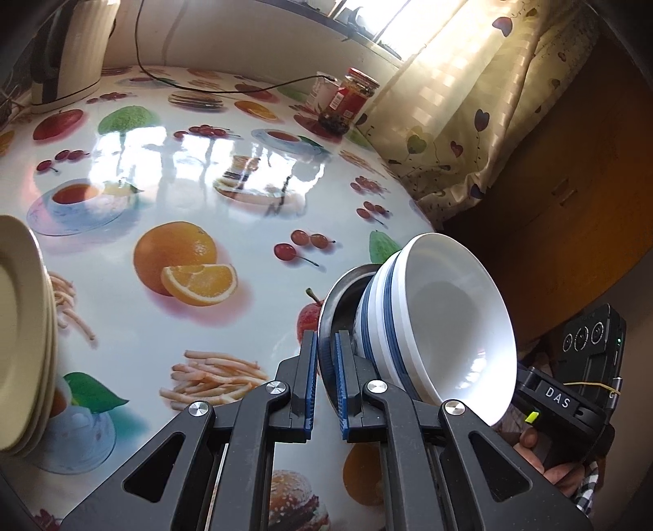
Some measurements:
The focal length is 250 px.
The image puts the spot at pixel 375,371 at a depth of 3.7 inches.
In terms of distance to the camera, between the spot at pixel 402,247 and the spot at pixel 443,288 the larger belongs to the spot at pixel 402,247.
The spot at pixel 266,286 appears at a camera distance of 7.3 inches.
From where the picture was taken, the spot at pixel 336,130 is about 16.8 inches away.
Measured point to point, the spot at pixel 336,130 and the spot at pixel 495,379 are 18.4 inches apart.
From the viewpoint of this photo, the spot at pixel 495,379 is 4.9 inches away.
The camera sees the spot at pixel 509,300 at a depth of 31.3 inches.
